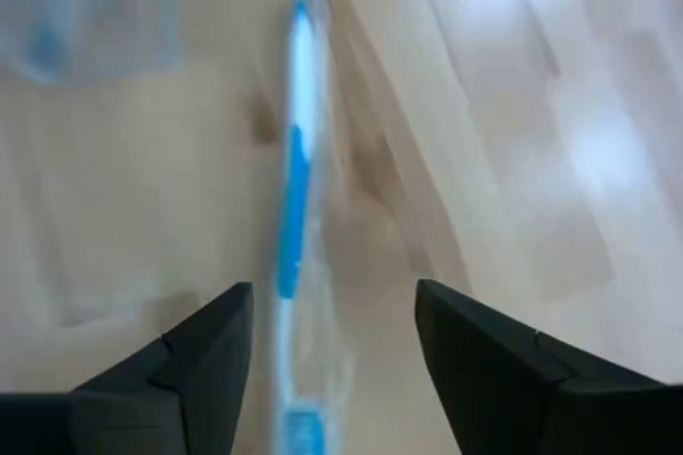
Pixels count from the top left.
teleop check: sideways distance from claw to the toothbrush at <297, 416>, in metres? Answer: Taken left-right from the claw, the toothbrush at <297, 416> is located 0.012 m to the left.
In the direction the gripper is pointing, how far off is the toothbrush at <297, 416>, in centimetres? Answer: The approach-axis offset between the TCP and the toothbrush at <297, 416> is 1.9 cm.
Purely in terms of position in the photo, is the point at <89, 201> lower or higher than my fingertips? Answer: In the photo, the point at <89, 201> appears higher than the fingertips.
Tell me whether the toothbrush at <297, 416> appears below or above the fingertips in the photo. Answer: The toothbrush at <297, 416> appears below the fingertips in the photo.
